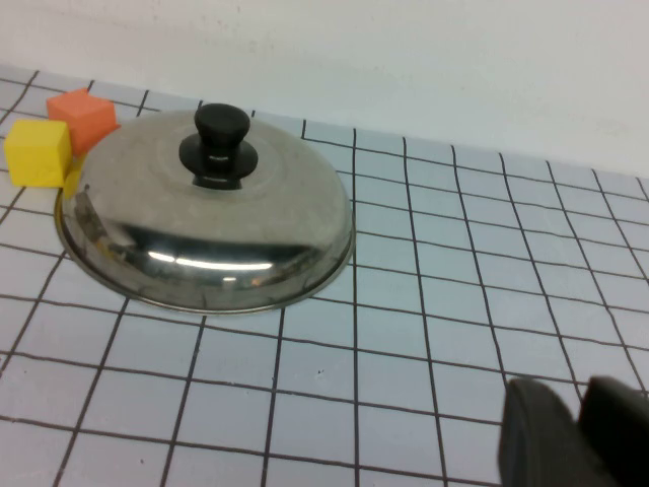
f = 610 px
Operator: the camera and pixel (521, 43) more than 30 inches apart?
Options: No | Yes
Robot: No
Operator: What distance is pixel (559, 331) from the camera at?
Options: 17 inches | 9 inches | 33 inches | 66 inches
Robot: 17 inches
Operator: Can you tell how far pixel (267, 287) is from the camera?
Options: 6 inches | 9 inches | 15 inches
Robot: 15 inches
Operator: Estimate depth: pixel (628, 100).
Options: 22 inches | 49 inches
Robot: 22 inches
